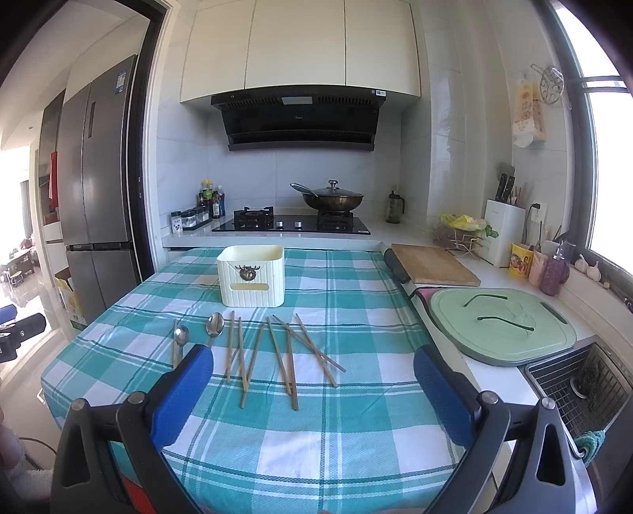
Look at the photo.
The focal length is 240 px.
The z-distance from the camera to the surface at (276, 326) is 531 millimetres.
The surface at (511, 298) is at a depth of 458 millimetres.
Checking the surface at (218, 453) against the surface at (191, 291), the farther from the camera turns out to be the surface at (191, 291).
